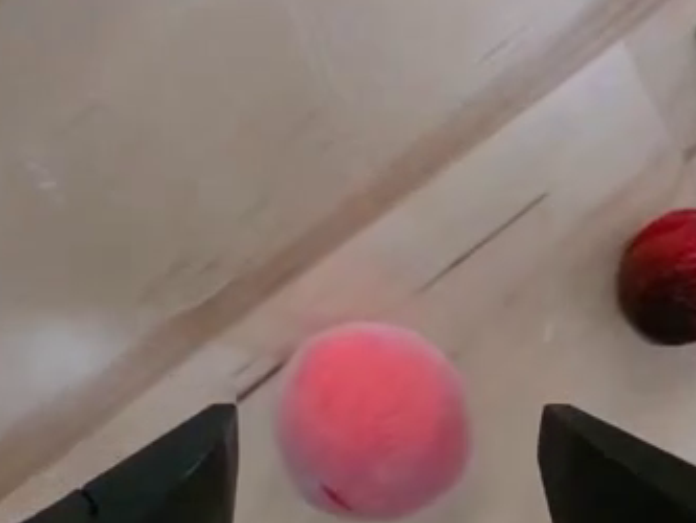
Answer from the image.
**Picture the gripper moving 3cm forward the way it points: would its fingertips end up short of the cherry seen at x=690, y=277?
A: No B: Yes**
A

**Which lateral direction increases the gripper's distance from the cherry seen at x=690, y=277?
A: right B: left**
B

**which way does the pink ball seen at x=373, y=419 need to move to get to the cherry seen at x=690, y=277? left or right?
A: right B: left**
A

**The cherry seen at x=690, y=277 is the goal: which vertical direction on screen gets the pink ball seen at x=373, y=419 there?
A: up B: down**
A

